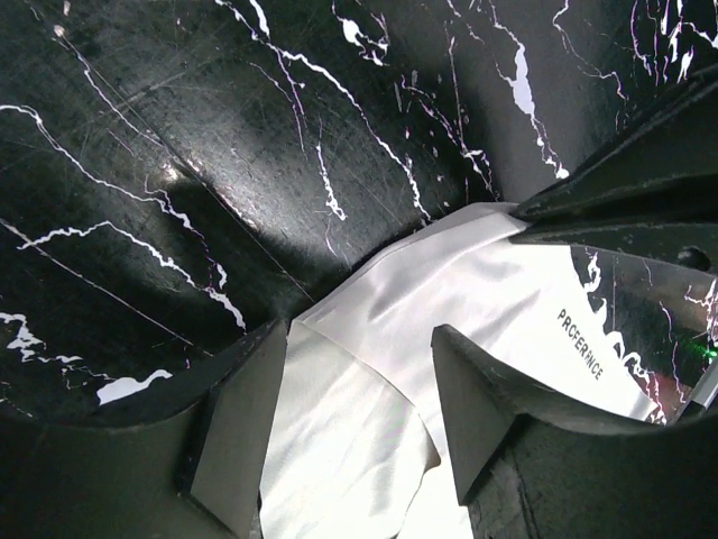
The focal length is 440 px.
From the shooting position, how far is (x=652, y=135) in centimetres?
11.9

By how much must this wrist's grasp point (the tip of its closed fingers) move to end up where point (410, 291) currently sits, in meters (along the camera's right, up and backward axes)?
(0.022, 0.012, -0.026)

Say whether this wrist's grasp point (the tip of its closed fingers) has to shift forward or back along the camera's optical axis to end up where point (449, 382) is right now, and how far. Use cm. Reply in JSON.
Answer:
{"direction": "back", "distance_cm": 3.4}

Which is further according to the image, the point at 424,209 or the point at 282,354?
the point at 424,209

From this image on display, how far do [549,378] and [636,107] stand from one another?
6.15 inches

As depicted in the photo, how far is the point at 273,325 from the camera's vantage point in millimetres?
139

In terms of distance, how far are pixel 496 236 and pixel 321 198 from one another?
0.257 ft

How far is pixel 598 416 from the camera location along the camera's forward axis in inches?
2.77

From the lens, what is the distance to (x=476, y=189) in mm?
185

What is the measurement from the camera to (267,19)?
0.12 m

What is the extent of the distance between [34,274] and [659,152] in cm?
17.0

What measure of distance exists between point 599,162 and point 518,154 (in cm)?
5.8

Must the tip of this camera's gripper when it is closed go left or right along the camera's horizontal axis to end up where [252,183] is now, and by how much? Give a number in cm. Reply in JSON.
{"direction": "left", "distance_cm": 3.1}

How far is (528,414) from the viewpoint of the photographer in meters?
0.07

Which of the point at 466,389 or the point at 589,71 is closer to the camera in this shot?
the point at 466,389

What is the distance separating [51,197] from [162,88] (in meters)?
0.04

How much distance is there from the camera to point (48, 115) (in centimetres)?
10.5

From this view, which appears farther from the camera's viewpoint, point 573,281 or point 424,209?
point 573,281

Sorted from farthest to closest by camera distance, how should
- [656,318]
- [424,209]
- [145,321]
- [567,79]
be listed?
1. [656,318]
2. [567,79]
3. [424,209]
4. [145,321]

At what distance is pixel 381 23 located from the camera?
14.4cm

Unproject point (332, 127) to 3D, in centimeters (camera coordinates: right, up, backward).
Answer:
(-0.9, 4.8, -14.4)

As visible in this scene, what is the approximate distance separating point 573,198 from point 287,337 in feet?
0.37

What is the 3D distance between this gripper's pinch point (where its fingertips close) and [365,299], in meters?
0.02

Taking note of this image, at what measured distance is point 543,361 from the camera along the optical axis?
245mm

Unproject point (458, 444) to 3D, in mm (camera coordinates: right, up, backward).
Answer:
(24, -41, -105)

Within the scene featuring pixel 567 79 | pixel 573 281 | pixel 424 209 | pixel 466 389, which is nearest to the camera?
pixel 466 389

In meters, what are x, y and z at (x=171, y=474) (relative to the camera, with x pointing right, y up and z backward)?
(-0.029, -0.030, -0.065)
